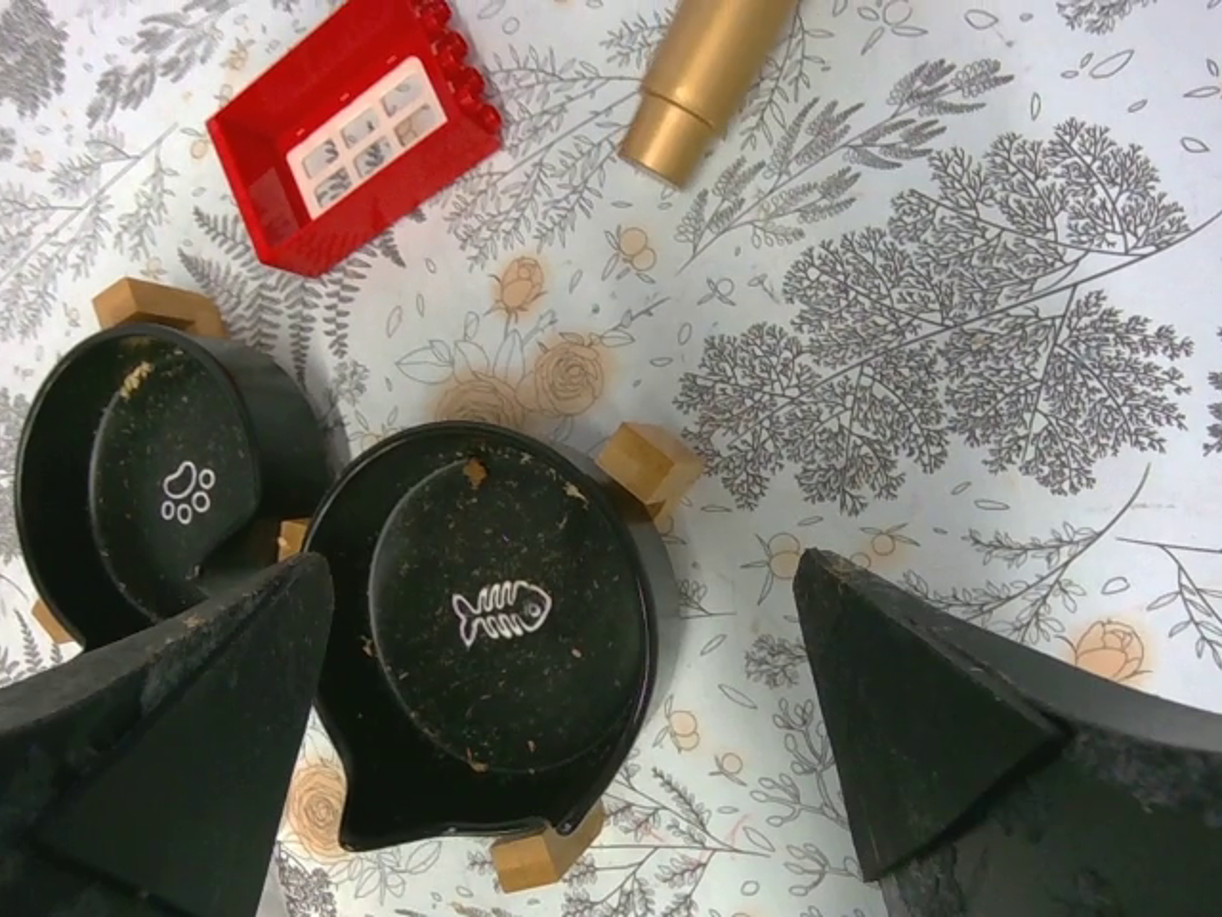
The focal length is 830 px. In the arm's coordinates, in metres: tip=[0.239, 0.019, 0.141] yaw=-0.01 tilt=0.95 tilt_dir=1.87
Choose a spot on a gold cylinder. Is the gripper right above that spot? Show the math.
Gold cylinder: pixel (713, 48)
Where the gripper would land: (728, 526)
Error right in the image ≈ 0.003 m
Error up in the image ≈ 0.146 m
Image right, in the arm's axes = (cos(yaw), sin(yaw)) = (cos(-0.01), sin(-0.01)) = (1.000, -0.010)
Image up, in the arm's axes = (-sin(yaw), cos(yaw)) = (0.010, 1.000)
Move = error right × image right + error up × image up = 0.003 × (1.000, -0.010) + 0.146 × (0.010, 1.000) = (0.004, 0.146) m
New position = tip + move = (0.239, 0.019) + (0.004, 0.146) = (0.243, 0.165) m
Length of the move = √(0.004² + 0.146²) = 0.146 m
Lined up (within 0.02 m)? 0.146 ≥ 0.02, so no
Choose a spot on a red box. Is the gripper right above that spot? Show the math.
Red box: pixel (371, 109)
Where the gripper would land: (728, 526)
Error right in the image ≈ -0.139 m
Error up in the image ≈ 0.162 m
Image right, in the arm's axes = (cos(yaw), sin(yaw)) = (cos(-0.01), sin(-0.01)) = (1.000, -0.010)
Image up, in the arm's axes = (-sin(yaw), cos(yaw)) = (0.010, 1.000)
Move = error right × image right + error up × image up = -0.139 × (1.000, -0.010) + 0.162 × (0.010, 1.000) = (-0.137, 0.163) m
New position = tip + move = (0.239, 0.019) + (-0.137, 0.163) = (0.102, 0.182) m
Length of the move = √((-0.137)² + 0.163²) = 0.213 m
Lined up (within 0.02 m)? 0.213 ≥ 0.02, so no
